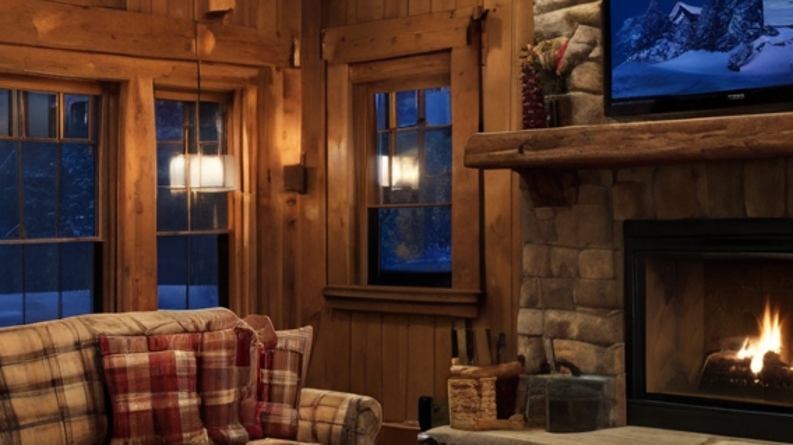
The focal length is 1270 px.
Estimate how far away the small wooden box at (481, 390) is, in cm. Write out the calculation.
Edge pixels: (448, 394), (517, 394)
Real size ≈ 29.3 cm
Size in pixels = 517 - 448 = 69 px
Distance from the camera = focal length × real size / size in pixels = 1270 × 29.3 / 69 = 539.3 cm
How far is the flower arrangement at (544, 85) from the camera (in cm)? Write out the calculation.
Edge pixels: (545, 39), (545, 127)
Real size ≈ 36.4 cm
Size in pixels = 127 - 39 = 88 px
Distance from the camera = focal length × real size / size in pixels = 1270 × 36.4 / 88 = 525.3 cm
